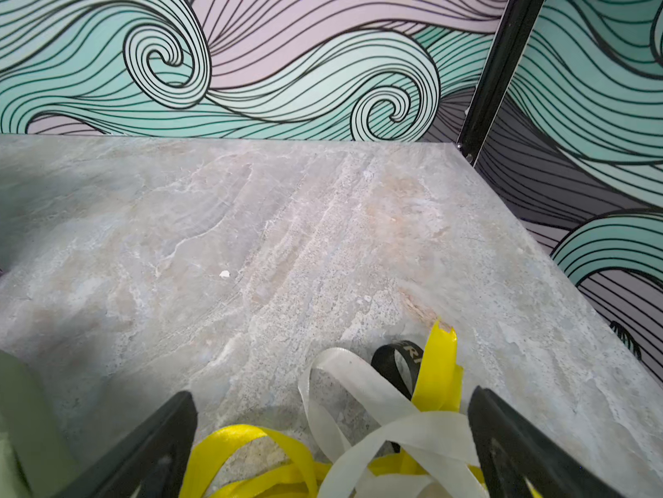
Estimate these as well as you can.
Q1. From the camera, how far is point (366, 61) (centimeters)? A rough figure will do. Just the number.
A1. 42

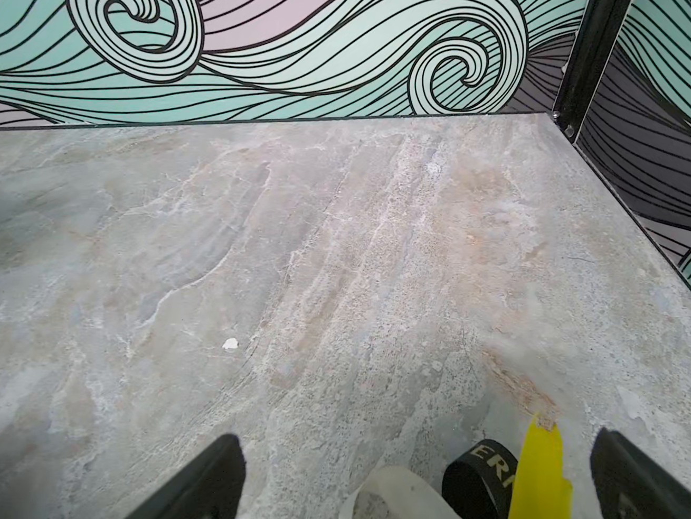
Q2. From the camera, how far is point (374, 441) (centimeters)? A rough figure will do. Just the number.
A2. 19

